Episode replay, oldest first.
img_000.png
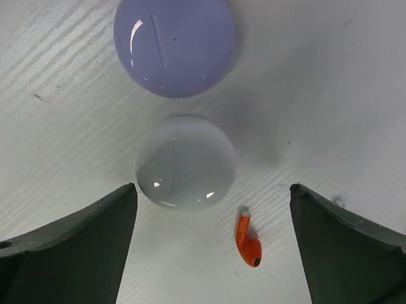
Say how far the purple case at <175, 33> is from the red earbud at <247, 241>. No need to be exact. ~12 cm
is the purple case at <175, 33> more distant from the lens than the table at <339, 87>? nope
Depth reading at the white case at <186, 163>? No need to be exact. ~15 cm
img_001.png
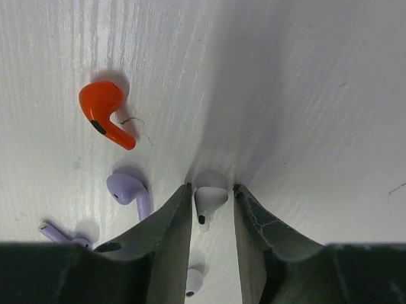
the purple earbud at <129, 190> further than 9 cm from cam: yep
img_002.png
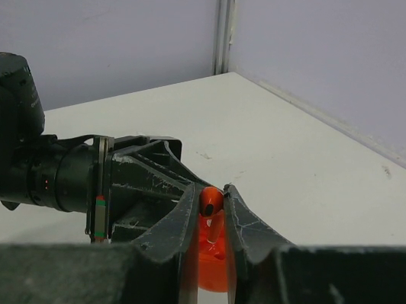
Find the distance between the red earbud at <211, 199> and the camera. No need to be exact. ~14 cm
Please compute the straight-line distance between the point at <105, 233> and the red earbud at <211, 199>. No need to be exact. ~10 cm
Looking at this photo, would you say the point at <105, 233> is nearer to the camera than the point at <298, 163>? yep
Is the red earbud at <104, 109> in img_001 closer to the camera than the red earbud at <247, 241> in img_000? yep
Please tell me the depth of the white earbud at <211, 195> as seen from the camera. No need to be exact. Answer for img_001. ~14 cm
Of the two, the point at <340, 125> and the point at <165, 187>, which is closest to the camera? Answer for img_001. the point at <340, 125>
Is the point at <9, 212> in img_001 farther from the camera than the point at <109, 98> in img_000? yep
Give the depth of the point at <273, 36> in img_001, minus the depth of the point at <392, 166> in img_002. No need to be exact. -37 cm
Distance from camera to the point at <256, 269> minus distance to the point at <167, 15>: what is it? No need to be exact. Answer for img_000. ~7 cm
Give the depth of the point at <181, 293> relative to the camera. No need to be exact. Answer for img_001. ~10 cm
